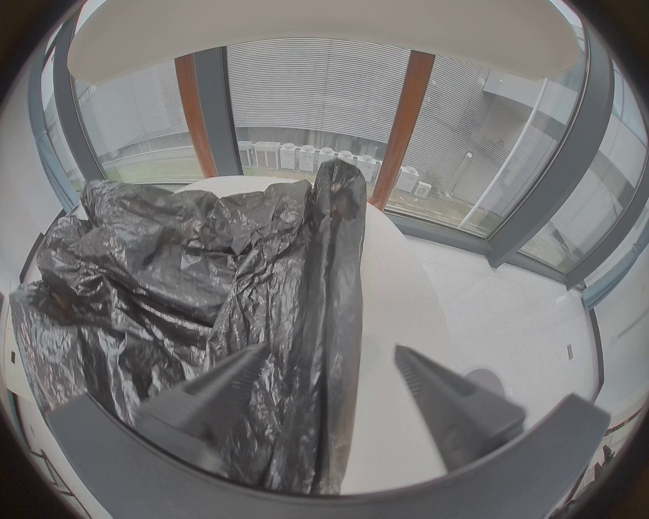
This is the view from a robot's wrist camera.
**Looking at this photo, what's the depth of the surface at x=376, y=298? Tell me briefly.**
13.3 cm, roughly.

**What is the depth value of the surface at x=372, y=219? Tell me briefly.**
Somewhere near 19.2 cm.

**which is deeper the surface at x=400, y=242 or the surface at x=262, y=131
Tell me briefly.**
Farther: the surface at x=262, y=131

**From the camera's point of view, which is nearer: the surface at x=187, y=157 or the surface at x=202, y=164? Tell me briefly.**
The surface at x=202, y=164.

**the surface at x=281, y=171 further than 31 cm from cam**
yep

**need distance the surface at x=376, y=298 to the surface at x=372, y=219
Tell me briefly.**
roughly 9.8 cm

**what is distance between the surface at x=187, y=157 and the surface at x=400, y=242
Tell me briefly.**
Around 102.9 cm, point to point.

